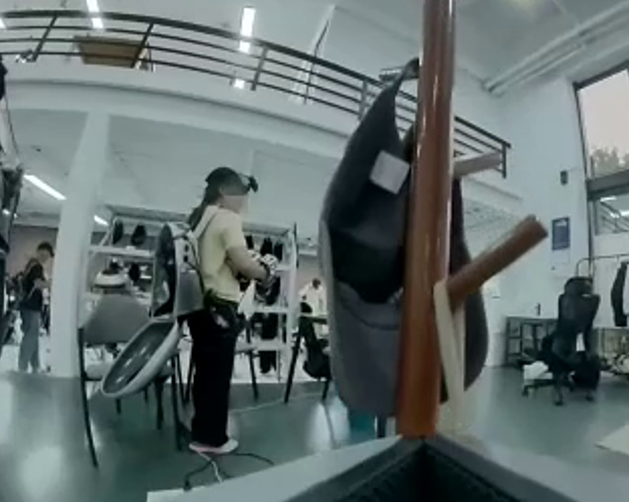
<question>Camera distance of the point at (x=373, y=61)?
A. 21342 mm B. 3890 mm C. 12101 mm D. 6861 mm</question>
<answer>B</answer>
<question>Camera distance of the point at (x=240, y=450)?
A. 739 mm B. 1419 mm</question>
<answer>B</answer>
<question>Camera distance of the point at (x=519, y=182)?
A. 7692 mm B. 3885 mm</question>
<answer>B</answer>
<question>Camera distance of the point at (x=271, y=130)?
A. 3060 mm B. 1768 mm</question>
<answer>A</answer>
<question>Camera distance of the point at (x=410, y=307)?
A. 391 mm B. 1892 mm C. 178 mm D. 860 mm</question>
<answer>C</answer>
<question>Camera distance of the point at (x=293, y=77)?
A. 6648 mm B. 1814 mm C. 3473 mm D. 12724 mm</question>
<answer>C</answer>
